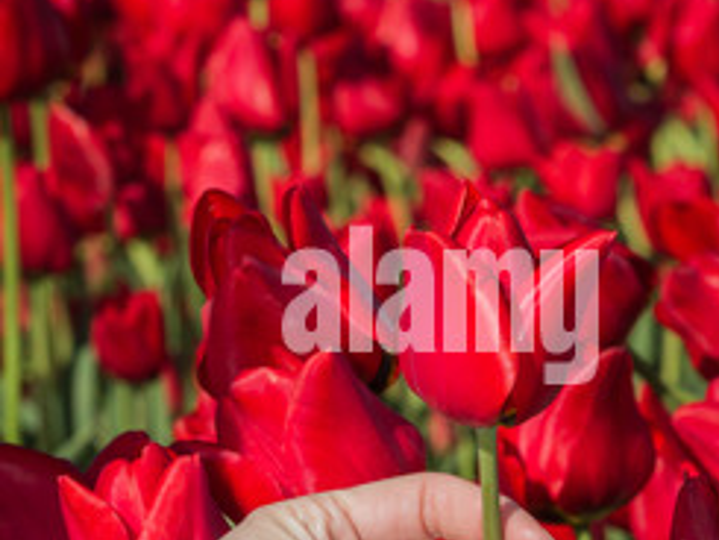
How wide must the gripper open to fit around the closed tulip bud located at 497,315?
In reality, the closed tulip bud located at 497,315 is 6.0 centimetres wide.

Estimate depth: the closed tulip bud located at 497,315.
The depth of the closed tulip bud located at 497,315 is 92.0 centimetres.

